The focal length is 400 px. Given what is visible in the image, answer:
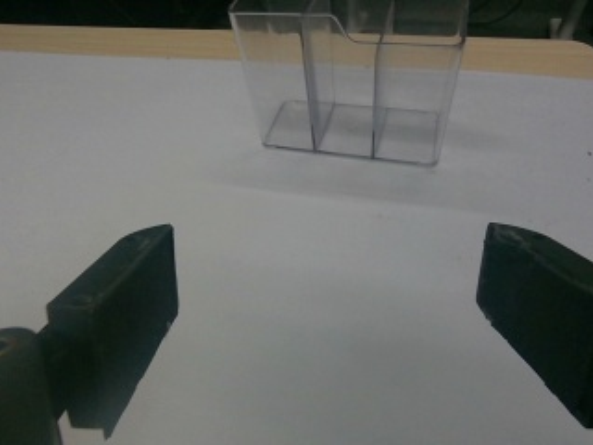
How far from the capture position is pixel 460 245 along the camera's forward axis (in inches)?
9.08

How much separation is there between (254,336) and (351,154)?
14.4cm

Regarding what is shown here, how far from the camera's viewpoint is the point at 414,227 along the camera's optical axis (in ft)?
0.795

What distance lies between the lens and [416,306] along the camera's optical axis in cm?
21.1

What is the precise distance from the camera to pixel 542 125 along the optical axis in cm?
28.2

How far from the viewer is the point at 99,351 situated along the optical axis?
6.2 cm

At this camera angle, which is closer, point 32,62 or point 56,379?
point 56,379

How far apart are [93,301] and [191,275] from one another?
177 mm

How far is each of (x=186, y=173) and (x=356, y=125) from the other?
4.98 inches

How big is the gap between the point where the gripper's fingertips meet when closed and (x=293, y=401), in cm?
10.9

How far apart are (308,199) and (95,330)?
20.9cm

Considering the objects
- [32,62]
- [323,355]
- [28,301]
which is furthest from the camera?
[32,62]

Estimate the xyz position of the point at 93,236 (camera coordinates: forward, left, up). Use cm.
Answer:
(26.5, 13.5, -0.9)

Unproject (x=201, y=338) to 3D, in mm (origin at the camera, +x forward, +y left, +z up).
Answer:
(213, 51, -61)

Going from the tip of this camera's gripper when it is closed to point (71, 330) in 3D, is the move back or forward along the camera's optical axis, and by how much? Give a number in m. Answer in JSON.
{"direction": "back", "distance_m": 0.051}

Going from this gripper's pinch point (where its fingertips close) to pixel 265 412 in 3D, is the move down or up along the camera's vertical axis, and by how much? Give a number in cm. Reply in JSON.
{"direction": "down", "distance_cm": 8.2}

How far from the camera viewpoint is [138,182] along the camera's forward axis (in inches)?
11.49

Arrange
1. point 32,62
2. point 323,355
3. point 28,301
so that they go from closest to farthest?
point 323,355 → point 28,301 → point 32,62

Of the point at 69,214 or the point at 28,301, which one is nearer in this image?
the point at 28,301

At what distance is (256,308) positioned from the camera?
220 millimetres

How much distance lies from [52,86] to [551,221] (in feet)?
1.450

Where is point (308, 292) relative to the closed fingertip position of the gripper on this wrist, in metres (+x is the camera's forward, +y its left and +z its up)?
(0.110, 0.000, -0.032)

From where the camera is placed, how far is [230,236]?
253mm

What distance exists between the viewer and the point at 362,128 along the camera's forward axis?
26.0 centimetres

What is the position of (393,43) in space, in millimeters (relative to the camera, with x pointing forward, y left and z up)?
(206, -50, 91)

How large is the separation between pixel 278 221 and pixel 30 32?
1.672 feet

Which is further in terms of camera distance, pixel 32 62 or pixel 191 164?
pixel 32 62
